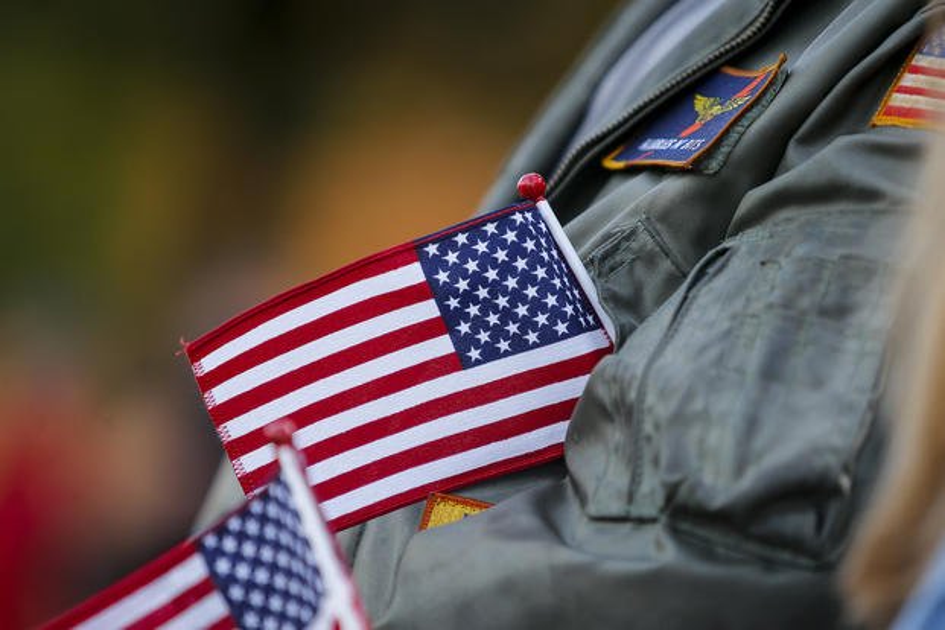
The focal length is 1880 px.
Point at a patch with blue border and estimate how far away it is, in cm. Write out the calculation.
Position in the image: (696, 119)
Opposite edges: (610, 169), (785, 58)
Size in the image = √((785 - 610)² + (169 - 58)²) = 207 px
Actual size ≈ 9.0 cm
Depth = focal length · actual size / size in the image = 1880 · 9.0 / 207 = 81.7 cm
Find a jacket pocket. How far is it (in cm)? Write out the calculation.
Position in the image: (766, 390)
Opposite edges: (711, 545), (836, 213)
Size in the image = √((836 - 711)² + (545 - 213)²) = 355 px
Actual size ≈ 12.4 cm
Depth = focal length · actual size / size in the image = 1880 · 12.4 / 355 = 65.7 cm
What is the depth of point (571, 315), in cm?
77.6
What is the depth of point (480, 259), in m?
0.78
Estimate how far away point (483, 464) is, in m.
0.77
